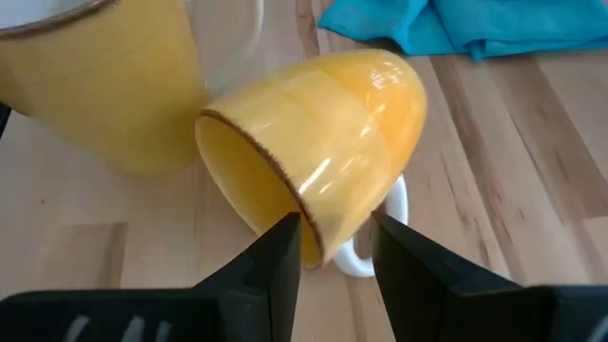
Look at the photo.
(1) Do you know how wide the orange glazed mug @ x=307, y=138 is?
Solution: 2.7 inches
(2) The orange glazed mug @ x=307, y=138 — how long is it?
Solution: 4.4 inches
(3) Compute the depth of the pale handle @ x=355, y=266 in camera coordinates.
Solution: 6.5 inches
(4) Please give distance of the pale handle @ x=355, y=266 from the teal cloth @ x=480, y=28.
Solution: 8.4 inches
